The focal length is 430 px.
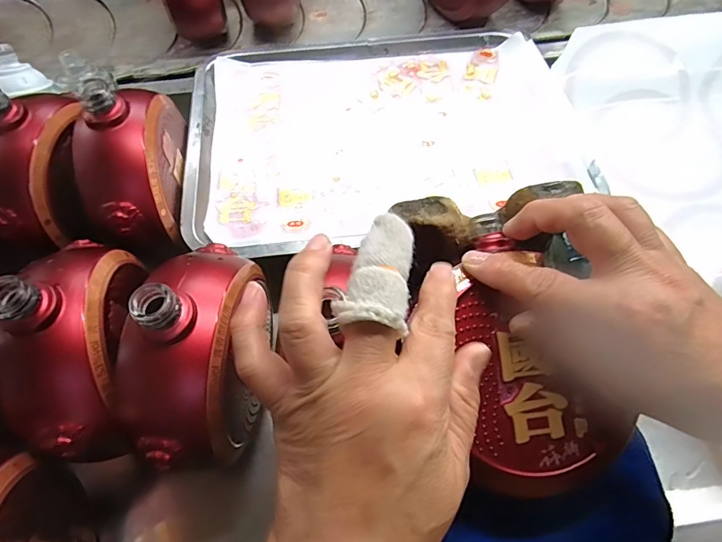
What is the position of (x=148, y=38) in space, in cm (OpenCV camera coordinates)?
(-26.1, -28.4, 52.0)

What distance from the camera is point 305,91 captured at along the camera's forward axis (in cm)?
44.2

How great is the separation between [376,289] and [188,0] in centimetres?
41.8

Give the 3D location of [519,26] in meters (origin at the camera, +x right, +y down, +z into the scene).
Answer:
(0.192, -0.298, 0.533)

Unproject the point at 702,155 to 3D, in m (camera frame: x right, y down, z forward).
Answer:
(0.354, -0.120, 0.462)

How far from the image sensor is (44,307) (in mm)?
230

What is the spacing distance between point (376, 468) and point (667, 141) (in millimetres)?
490

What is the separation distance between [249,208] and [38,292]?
0.175m

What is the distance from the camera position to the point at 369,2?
0.547 m

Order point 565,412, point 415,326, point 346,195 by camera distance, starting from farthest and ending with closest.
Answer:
point 346,195 > point 565,412 > point 415,326

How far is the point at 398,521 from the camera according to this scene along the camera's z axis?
16.2 centimetres

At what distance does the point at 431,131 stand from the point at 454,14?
0.649ft

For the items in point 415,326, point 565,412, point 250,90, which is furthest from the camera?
point 250,90

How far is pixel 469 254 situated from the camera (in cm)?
24.3

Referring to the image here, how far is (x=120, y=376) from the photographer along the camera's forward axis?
235mm

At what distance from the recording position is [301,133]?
1.373ft

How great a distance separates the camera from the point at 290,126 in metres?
0.422

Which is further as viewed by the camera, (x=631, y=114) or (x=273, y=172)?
(x=631, y=114)

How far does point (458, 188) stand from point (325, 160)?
12.3 centimetres

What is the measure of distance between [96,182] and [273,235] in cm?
13.4

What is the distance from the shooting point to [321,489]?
0.169 metres

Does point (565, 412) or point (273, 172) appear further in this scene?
point (273, 172)

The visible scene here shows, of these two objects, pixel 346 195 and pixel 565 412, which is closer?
pixel 565 412
